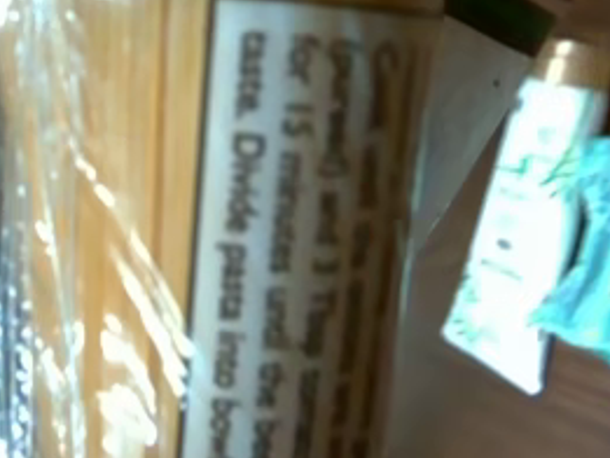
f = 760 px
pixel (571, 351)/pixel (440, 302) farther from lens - Pixel (440, 302).
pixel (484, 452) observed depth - 0.527 m.
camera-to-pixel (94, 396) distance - 0.063 m.
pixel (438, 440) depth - 0.561 m.
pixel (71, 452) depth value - 0.065 m.
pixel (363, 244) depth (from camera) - 0.062 m.
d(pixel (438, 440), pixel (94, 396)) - 0.526 m.
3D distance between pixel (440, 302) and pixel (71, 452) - 0.518 m.
